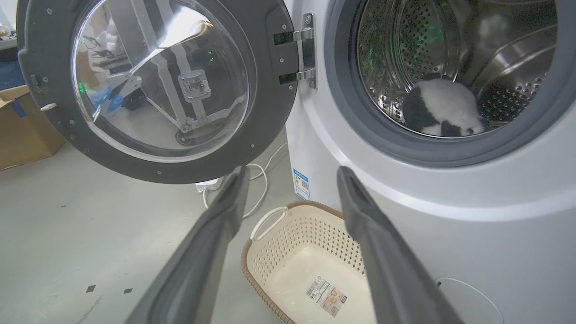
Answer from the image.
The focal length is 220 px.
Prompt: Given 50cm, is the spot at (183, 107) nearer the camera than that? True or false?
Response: True.

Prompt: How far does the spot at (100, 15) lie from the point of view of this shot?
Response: Maybe 29.6cm.

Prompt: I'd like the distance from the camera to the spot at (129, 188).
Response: That's 95.4cm.

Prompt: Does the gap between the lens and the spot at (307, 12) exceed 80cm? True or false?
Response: False.

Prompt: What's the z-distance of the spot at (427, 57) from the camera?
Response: It's 57.9cm away.

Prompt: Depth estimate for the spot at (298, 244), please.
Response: 60.0cm, roughly.

